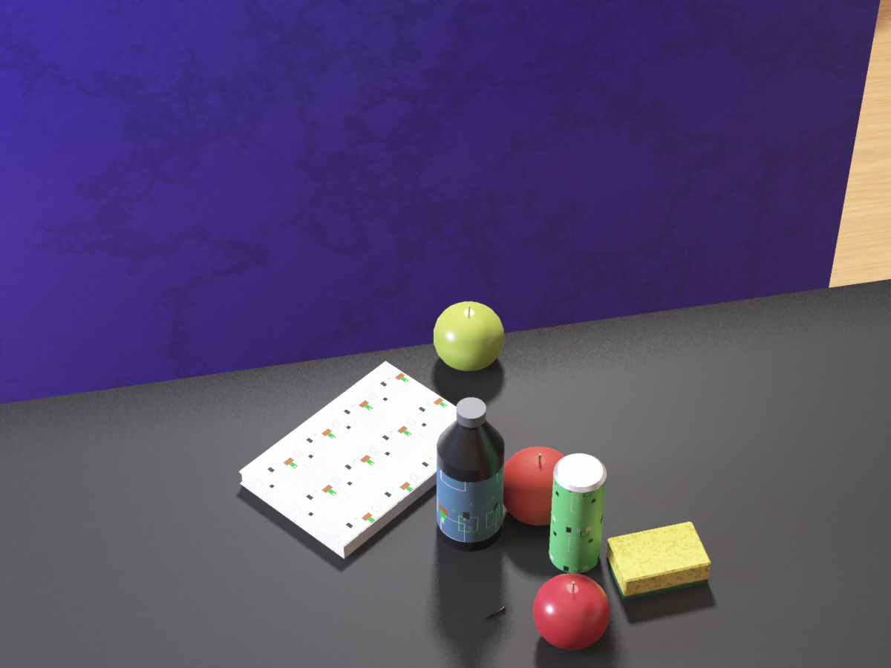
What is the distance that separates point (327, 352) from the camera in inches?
107.19

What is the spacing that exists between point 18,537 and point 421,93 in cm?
73.6

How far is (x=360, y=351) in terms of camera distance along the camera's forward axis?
273.5 cm

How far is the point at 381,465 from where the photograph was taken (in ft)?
7.159

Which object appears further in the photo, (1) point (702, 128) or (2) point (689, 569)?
(1) point (702, 128)

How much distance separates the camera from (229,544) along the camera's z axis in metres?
2.126

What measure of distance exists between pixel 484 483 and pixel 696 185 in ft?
2.470

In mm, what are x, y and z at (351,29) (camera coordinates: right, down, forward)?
(-111, -359, 2372)

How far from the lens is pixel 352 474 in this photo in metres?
2.172

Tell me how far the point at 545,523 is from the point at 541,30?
2.115 feet

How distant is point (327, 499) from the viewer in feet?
7.039

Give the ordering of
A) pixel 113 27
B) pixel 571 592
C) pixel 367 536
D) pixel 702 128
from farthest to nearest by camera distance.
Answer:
pixel 702 128 > pixel 113 27 > pixel 367 536 > pixel 571 592

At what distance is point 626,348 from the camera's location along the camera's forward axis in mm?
2343

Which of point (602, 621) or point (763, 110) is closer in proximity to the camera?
point (602, 621)

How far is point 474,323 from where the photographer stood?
2267mm

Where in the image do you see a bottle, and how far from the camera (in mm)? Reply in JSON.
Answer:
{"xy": [470, 479], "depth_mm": 2042}

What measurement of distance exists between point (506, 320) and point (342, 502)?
0.667m

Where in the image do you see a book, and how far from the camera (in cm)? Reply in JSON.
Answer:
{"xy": [356, 459], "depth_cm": 218.8}

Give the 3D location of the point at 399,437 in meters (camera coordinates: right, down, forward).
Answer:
(-0.050, 0.114, 2.212)
